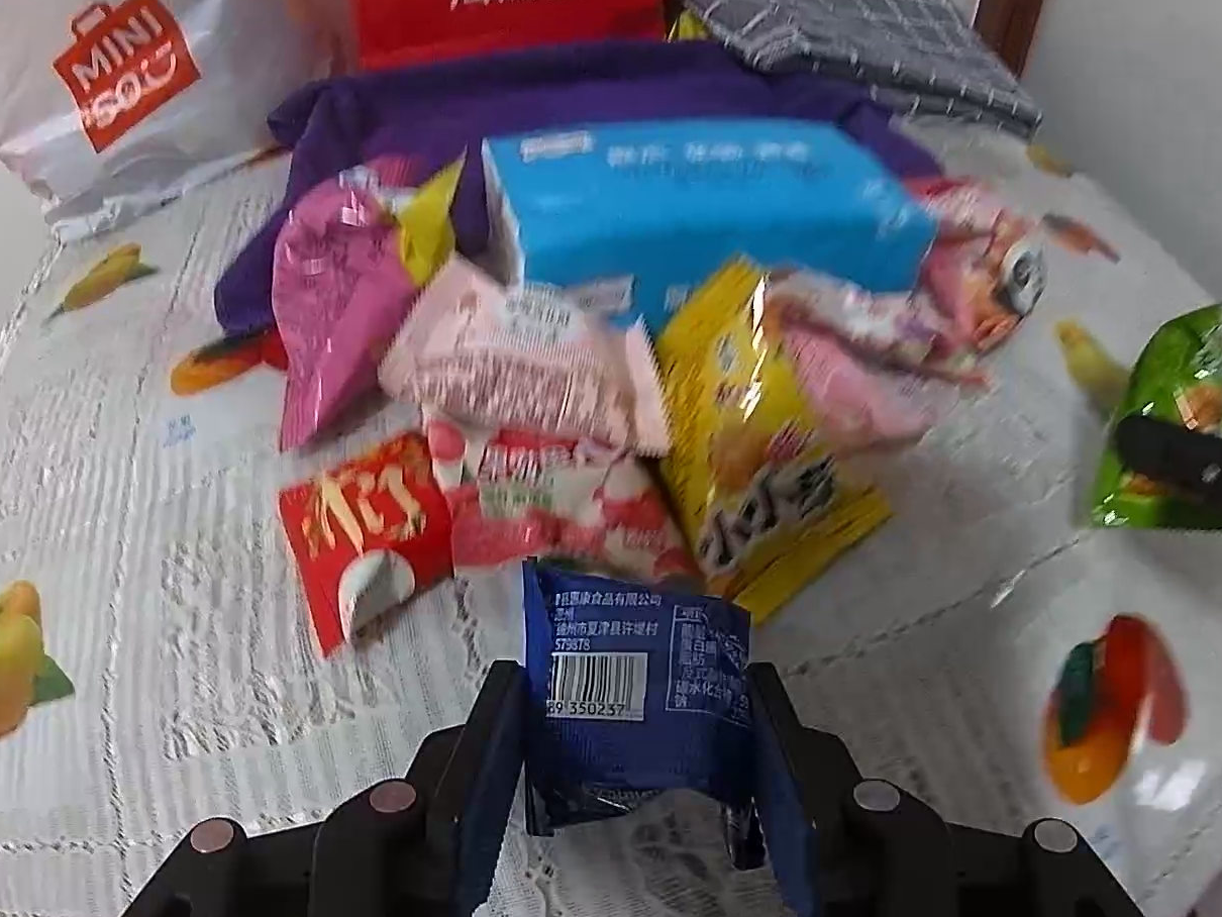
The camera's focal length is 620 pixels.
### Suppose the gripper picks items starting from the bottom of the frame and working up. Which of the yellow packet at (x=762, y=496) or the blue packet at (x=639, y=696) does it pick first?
the blue packet

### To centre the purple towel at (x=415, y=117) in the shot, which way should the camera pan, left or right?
left

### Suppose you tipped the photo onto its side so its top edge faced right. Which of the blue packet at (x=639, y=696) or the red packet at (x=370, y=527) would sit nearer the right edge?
the red packet

